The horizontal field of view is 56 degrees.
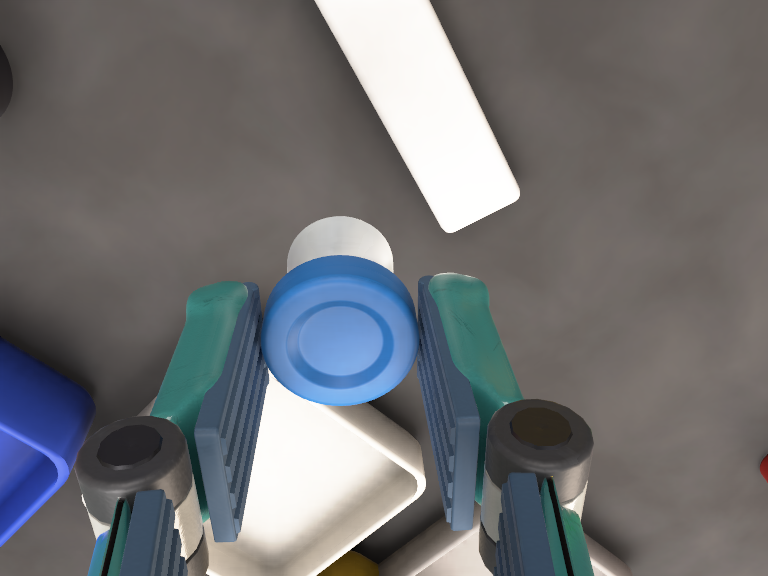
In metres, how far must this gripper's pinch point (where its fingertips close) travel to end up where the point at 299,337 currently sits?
0.01

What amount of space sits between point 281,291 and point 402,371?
0.03 m

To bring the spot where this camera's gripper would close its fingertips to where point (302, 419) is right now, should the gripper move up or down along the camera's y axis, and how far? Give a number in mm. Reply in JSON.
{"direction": "down", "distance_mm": 32}

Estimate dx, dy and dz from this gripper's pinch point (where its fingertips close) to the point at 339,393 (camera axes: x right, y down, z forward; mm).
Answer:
(-1, 5, 7)

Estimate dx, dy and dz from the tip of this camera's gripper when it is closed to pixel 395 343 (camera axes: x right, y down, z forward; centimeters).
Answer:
(1.0, -0.5, 0.2)

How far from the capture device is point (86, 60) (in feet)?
0.64

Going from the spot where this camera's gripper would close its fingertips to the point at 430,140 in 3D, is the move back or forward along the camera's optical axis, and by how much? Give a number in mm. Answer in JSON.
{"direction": "forward", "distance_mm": 66}

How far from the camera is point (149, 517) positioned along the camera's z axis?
3.53 inches

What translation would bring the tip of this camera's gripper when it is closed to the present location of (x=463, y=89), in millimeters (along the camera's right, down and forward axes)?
(30, -70, 60)

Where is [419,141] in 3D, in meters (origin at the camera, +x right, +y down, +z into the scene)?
(0.010, -0.041, 0.202)

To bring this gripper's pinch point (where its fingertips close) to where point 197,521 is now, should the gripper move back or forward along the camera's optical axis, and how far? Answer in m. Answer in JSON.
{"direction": "back", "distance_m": 0.029}

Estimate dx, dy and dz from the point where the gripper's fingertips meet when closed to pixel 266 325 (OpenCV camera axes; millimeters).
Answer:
(-14, -9, -2)

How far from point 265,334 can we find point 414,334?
28 mm

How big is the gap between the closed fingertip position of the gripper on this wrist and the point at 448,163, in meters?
0.09

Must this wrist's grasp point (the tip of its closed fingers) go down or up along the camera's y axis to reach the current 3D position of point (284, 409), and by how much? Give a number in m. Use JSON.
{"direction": "down", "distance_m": 0.027}

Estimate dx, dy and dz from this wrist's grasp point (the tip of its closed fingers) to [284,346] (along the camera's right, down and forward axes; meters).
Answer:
(-0.011, -0.005, 0.001)

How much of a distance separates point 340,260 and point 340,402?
0.097 ft

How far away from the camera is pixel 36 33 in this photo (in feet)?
0.63

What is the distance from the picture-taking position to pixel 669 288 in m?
0.24

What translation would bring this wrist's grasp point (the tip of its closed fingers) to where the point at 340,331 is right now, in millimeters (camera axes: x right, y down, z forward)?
(0, -7, 2)
